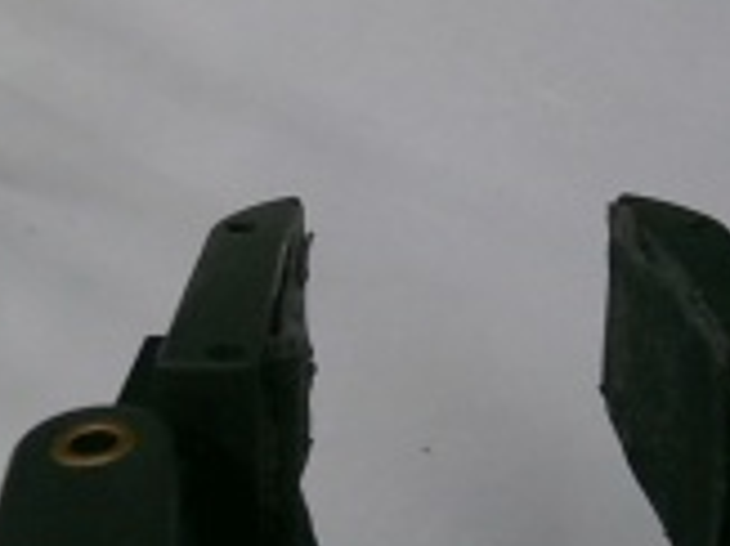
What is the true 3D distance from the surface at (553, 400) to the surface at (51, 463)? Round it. 0.17 m
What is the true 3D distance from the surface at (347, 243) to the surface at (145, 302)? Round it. 0.05 m
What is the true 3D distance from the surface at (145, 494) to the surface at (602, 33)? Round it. 0.26 m
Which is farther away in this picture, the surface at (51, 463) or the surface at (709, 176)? the surface at (709, 176)
